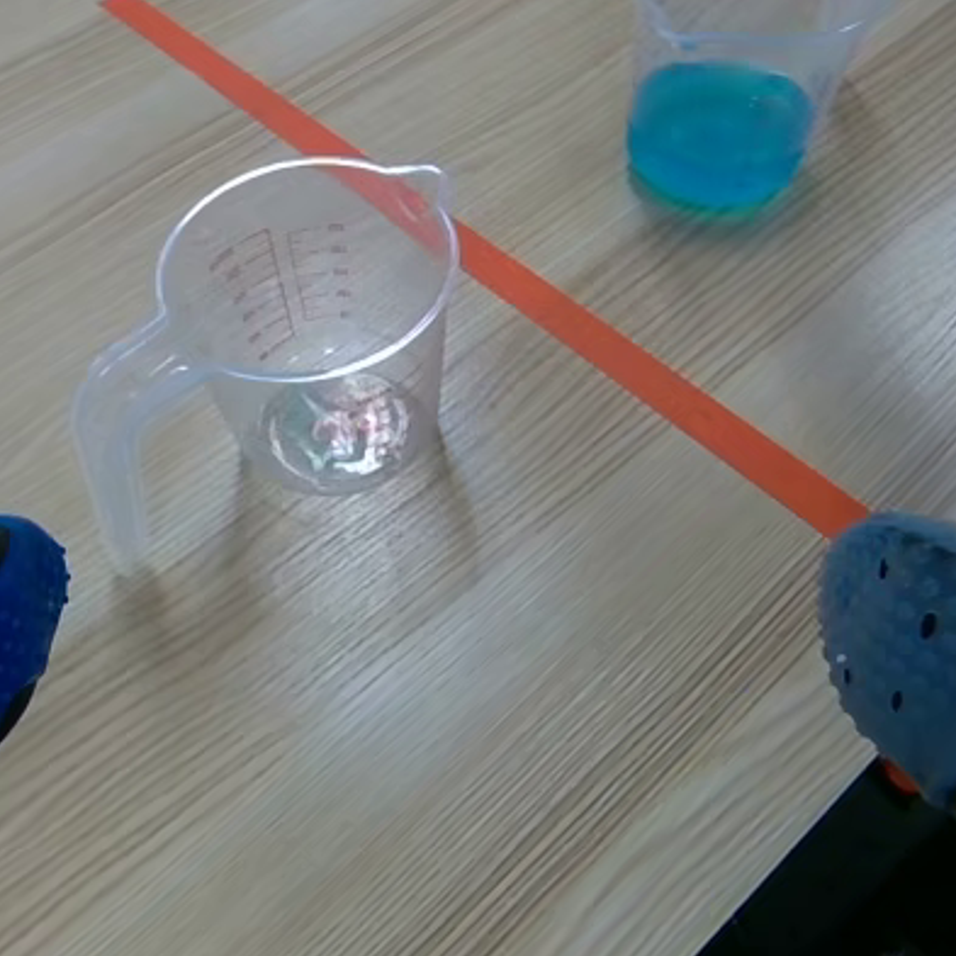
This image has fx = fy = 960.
If you index the photo as a matrix with rows counted from the top, does the blue liquid sit in an earlier row than the strip?
a) no b) yes

b

Picture a shutter sliding down over the image from the top. Which gets covered first: the strip or the blue liquid?
a) the strip b) the blue liquid

b

